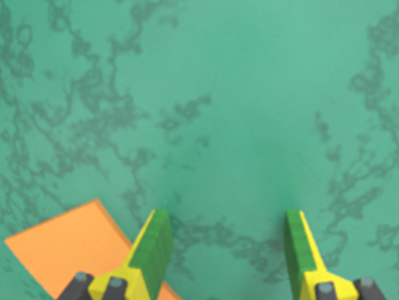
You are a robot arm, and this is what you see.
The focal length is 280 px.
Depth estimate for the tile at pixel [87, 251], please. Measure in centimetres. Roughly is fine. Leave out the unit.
16
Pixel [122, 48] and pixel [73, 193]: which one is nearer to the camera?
pixel [122, 48]
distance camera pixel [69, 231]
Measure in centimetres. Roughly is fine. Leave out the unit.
16
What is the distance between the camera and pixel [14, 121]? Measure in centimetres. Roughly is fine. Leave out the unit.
14
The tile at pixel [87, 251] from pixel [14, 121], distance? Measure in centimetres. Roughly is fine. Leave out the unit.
9
